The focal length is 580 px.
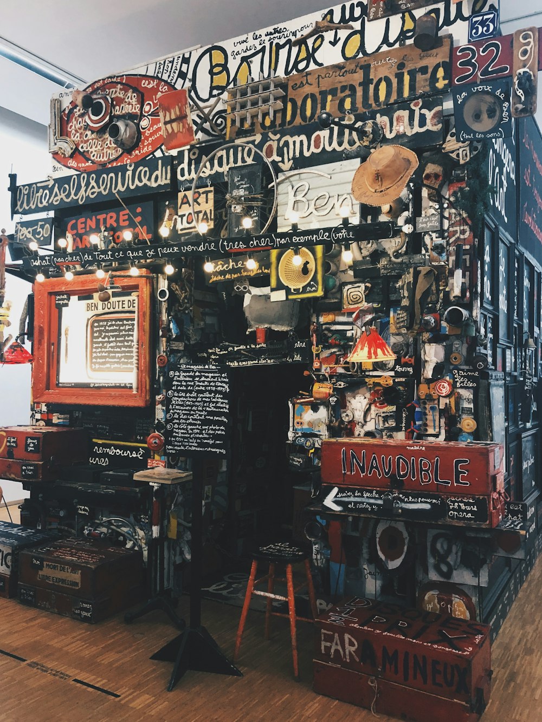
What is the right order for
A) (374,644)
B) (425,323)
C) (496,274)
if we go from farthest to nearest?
(496,274) → (425,323) → (374,644)

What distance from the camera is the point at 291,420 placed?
4.30 m

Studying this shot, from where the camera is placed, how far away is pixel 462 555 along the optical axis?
3545 millimetres

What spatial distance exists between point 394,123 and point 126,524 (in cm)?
373

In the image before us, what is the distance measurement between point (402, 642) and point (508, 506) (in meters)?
1.01

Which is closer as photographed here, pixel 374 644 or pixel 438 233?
pixel 374 644

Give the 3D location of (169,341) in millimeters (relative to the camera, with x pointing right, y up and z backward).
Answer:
(-839, 162, -4840)

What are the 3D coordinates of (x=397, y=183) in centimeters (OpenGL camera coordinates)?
(74, 104, -343)

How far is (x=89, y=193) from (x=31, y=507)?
2913 millimetres

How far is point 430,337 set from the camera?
3807 millimetres

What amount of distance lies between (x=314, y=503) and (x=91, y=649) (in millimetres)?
1732

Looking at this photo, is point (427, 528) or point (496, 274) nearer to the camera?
point (427, 528)

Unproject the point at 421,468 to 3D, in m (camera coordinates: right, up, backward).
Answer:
(0.83, -0.59, -3.19)

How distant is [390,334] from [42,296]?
3408mm

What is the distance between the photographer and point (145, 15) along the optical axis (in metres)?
5.23

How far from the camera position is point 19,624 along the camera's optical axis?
163 inches

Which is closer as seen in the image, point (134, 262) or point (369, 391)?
point (369, 391)

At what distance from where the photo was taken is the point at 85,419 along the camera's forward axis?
534cm

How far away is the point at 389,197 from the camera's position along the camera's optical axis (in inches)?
136

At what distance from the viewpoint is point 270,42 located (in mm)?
4555

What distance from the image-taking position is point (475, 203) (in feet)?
12.2

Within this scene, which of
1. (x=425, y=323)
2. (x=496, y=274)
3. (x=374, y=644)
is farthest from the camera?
(x=496, y=274)

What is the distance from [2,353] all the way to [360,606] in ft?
13.5
